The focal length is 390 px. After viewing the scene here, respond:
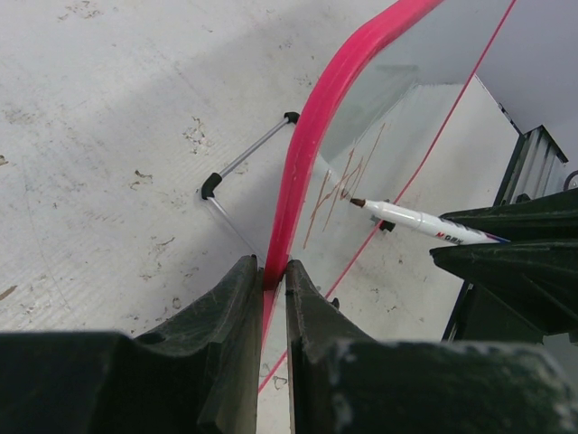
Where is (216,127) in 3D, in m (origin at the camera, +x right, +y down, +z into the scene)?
(-0.069, -0.085, 0.374)

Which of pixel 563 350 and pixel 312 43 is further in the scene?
pixel 563 350

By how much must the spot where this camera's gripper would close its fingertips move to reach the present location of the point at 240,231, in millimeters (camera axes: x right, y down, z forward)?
(-37, -6, 205)

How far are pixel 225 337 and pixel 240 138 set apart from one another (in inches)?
12.88

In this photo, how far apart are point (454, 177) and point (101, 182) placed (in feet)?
1.527

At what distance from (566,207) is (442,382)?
19.6 cm

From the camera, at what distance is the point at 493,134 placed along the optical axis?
0.667 m

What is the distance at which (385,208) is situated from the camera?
0.185m

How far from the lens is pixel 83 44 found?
32.9cm

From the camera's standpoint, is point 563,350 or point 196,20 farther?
point 563,350

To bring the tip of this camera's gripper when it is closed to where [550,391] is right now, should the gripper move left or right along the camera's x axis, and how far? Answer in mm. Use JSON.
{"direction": "right", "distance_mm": 27}

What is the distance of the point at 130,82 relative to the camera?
341 millimetres

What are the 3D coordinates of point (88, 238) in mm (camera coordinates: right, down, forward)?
(-148, 16, 287)

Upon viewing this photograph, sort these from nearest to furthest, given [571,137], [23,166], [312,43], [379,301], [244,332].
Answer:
[244,332] < [23,166] < [379,301] < [312,43] < [571,137]

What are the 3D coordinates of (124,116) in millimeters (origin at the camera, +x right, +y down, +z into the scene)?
(-140, -85, 330)

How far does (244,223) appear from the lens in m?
0.359

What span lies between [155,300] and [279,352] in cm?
11.6

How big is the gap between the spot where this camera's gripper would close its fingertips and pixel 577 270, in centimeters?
13.6

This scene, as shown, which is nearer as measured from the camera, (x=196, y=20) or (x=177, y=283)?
(x=177, y=283)

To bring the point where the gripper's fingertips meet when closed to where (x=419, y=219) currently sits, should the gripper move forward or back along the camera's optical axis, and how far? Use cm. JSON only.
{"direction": "forward", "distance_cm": 3.7}

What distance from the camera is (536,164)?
0.714 meters

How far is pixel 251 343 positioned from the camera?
0.114 m

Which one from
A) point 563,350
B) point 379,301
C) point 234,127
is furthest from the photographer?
point 563,350

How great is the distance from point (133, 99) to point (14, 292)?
179mm

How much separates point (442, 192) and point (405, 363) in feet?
1.784

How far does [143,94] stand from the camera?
1.130ft

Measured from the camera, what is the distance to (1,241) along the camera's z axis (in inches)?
10.15
